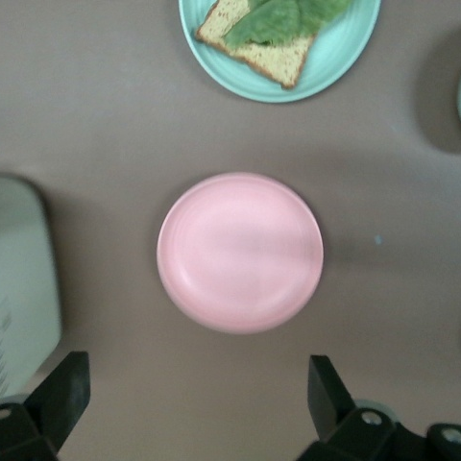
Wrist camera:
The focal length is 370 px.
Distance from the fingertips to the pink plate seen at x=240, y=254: 31 cm.
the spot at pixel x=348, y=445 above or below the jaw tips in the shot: Below.
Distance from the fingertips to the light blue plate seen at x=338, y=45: 37 cm.
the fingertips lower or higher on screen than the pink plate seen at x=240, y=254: Lower.
